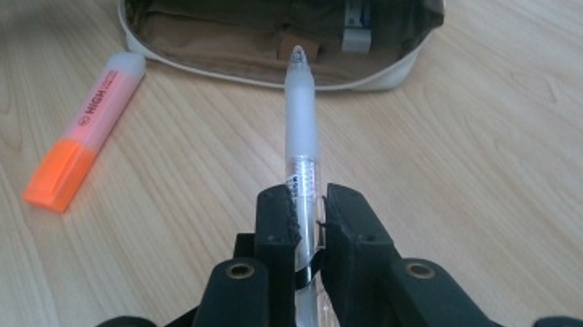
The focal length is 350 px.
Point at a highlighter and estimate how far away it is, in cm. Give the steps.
Pixel: (68, 161)
Endpoints: (72, 121), (104, 140)
Span in the image = √((104 − 72)² + (140 − 121)²) = 37 px
True span ≈ 2.2 cm
Depth = focal length × true span ÷ span in the image = 350 × 2.2 ÷ 37 = 20.8 cm
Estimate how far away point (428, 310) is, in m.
0.06
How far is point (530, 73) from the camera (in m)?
0.22
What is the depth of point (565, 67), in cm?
21.7
